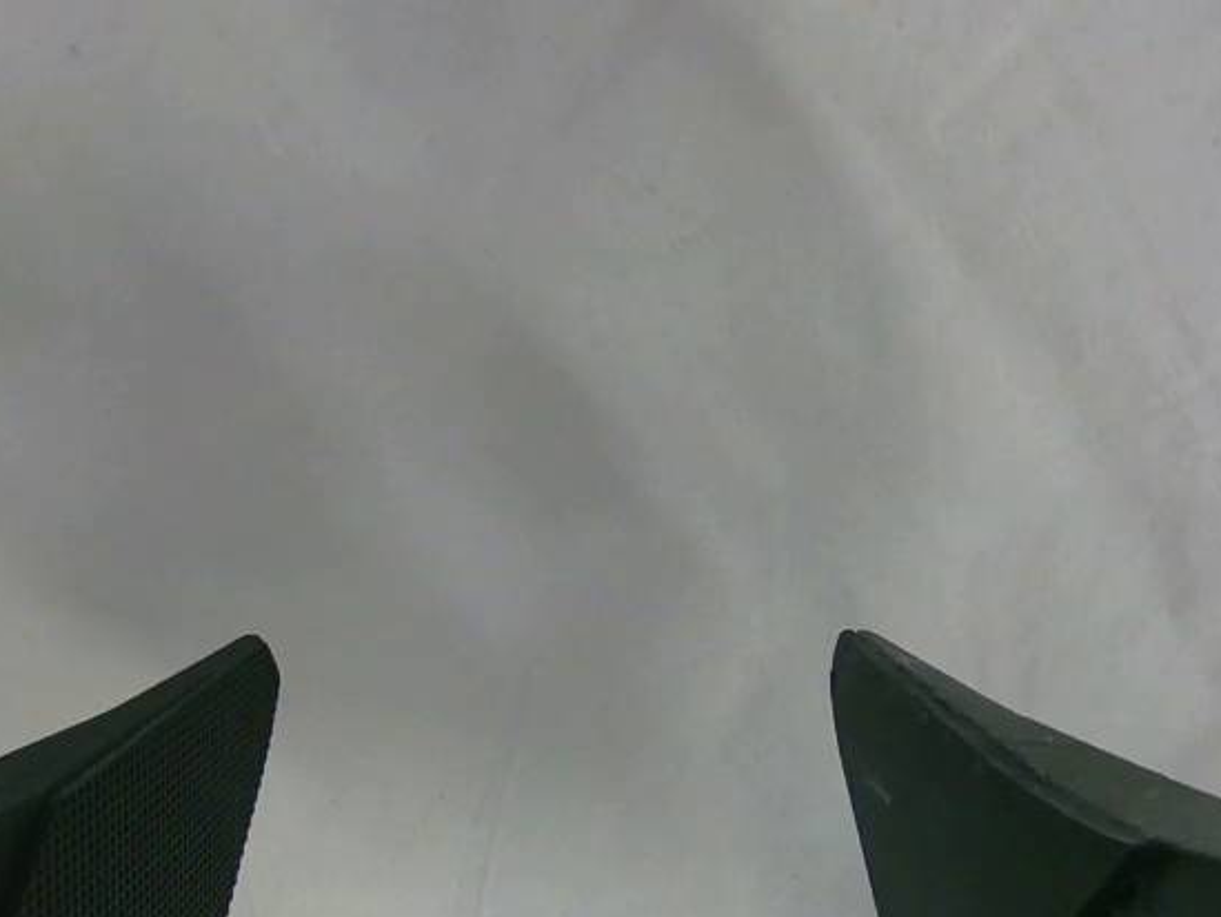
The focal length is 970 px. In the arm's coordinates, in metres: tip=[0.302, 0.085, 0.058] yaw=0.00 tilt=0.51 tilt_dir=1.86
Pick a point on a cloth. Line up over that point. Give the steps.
Cloth: pixel (540, 354)
Going straight down, the gripper lands at: (579, 540)
Error right in the picture ≈ -0.008 m
Error up in the picture ≈ 0.037 m
Picture right, in the arm's axes = (cos(yaw), sin(yaw)) = (cos(0.00), sin(0.00)) = (1.000, 0.000)
Picture up, in the arm's axes = (-sin(yaw), cos(yaw)) = (0.000, 1.000)
Move = error right × picture right + error up × picture up = -0.008 × (1.000, 0.000) + 0.037 × (0.000, 1.000) = (-0.008, 0.037) m
Goal = tip + move = (0.302, 0.085) + (-0.008, 0.037) = (0.294, 0.122) m
Length of the move = √((-0.008)² + 0.037²) = 0.038 m
Lined up to begin with (within 0.02 m)? 0.038 ≥ 0.02, so no
